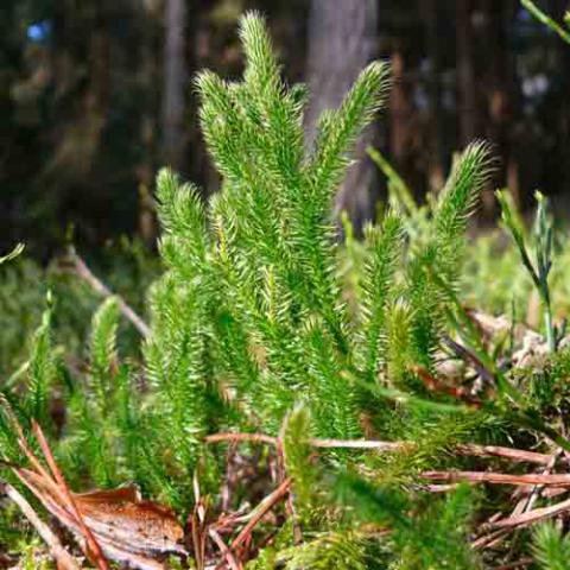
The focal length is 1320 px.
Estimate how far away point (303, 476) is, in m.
0.27
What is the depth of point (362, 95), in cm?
32.7
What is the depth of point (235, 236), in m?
0.34
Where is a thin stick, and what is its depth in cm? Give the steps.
Position in the image: (392, 447)
Edge pixels: (207, 437), (549, 456)
Apparent size = sqrt((549 - 207)^2 + (456 - 437)^2) = 343 px
True size: about 8.5 cm
Depth = focal length * true size / apparent size = 1320 * 8.5 / 343 = 32.7 cm
